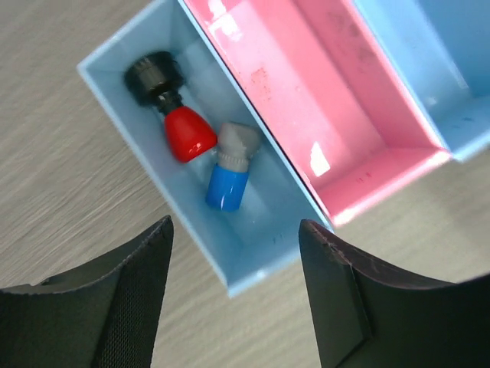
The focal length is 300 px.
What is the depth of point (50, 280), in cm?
7.5
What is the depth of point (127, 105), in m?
0.21
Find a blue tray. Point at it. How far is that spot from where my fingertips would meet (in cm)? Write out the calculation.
Where the fingertips would meet: at (238, 222), depth ≈ 14.9 cm
Blue tray: at (247, 243), depth ≈ 24.8 cm
Forward = object depth - fingertip depth = 24.8 - 14.9 = 9.9 cm
Right of the fingertips ≈ 0.5 cm
Down from the fingertips ≈ 2.9 cm
Distance = √(forward² + right² + down²) = √(9.9² + 0.5² + 2.9²) = 10.3 cm
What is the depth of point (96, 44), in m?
0.25
